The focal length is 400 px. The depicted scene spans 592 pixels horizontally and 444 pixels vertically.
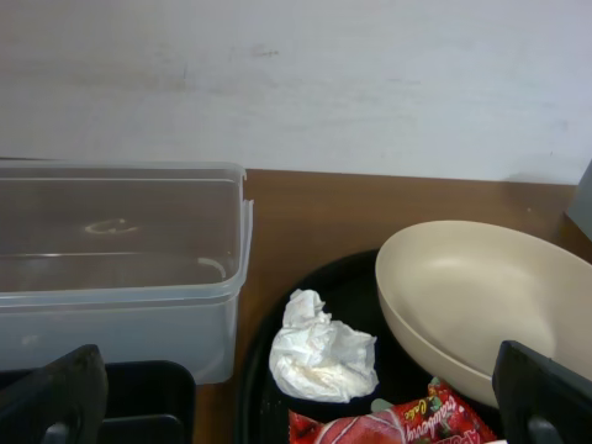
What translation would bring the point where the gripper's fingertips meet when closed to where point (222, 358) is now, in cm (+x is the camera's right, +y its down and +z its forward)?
(-5.1, 5.8, 17.5)

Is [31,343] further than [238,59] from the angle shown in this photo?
No

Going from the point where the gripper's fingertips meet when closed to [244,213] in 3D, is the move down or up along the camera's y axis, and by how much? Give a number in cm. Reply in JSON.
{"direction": "up", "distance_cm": 4.0}

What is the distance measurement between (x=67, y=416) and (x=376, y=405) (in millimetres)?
238

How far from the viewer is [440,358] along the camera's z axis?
10.14 inches

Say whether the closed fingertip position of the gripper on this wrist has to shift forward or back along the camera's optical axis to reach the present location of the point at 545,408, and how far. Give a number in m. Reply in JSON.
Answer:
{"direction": "back", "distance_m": 0.021}

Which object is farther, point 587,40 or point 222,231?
point 587,40

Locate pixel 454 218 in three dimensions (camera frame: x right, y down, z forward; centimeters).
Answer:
(21.1, -0.4, 52.5)

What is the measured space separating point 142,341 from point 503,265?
0.336 meters

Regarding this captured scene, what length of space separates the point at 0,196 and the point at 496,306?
18.44 inches

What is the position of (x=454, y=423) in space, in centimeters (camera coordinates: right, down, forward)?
(9.4, 11.9, 23.2)

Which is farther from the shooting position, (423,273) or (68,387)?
(423,273)

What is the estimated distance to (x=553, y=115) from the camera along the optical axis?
58.9 centimetres

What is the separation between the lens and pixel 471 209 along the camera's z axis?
21.71 inches

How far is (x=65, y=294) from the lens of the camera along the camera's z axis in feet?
0.707

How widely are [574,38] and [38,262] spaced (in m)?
0.713

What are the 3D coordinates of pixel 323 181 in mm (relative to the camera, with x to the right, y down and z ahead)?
(42, -60, 602)

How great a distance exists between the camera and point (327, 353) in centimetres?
28.9

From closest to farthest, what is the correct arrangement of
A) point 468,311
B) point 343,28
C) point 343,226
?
point 468,311 < point 343,226 < point 343,28

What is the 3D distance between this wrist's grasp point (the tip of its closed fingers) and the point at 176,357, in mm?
184

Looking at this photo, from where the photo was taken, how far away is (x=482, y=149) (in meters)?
0.616

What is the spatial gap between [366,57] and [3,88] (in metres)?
0.514

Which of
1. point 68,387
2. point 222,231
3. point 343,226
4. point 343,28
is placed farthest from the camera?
point 343,28

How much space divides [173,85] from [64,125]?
7.04 inches

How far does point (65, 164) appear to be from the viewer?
36.2 centimetres

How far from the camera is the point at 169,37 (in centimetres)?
53.9

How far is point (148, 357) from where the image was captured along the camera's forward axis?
251 mm
